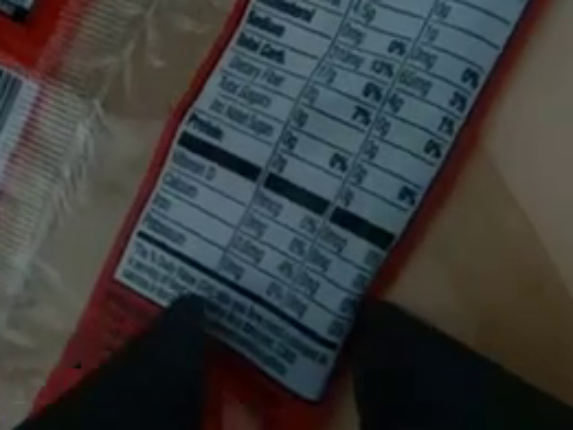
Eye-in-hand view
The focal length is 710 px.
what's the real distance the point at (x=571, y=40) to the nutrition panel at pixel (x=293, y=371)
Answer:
2.5 in
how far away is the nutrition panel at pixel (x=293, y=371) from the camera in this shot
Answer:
4.2 in
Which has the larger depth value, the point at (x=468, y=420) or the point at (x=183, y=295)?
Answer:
the point at (x=183, y=295)
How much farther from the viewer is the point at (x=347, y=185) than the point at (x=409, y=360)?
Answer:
0.9 in
